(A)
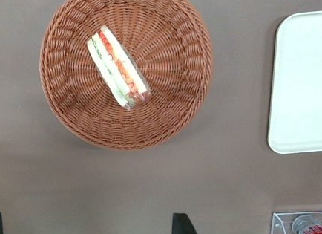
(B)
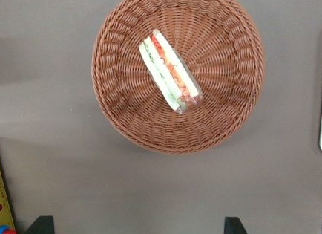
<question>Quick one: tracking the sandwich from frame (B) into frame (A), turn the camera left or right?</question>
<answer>left</answer>
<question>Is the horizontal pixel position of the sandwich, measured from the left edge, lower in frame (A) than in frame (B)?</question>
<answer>yes</answer>
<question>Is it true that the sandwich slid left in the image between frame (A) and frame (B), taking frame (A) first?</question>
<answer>no</answer>
